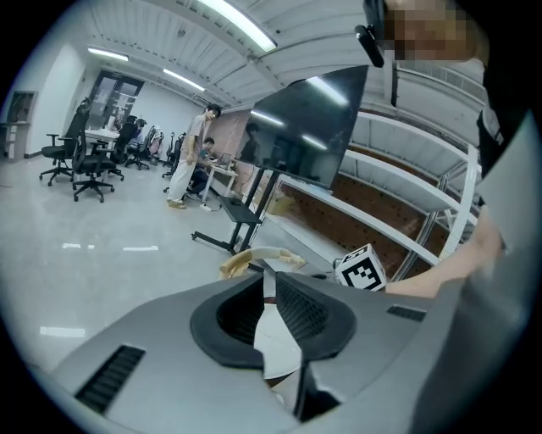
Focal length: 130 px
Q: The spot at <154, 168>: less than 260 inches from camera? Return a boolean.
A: true
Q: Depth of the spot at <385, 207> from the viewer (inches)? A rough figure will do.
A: about 46 inches
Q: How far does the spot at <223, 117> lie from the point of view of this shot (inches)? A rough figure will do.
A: about 147 inches
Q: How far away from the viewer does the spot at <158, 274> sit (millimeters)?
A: about 742 millimeters
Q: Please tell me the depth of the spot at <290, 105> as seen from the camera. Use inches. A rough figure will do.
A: about 28 inches
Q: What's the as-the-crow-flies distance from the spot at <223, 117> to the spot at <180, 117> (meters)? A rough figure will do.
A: about 1.55 meters
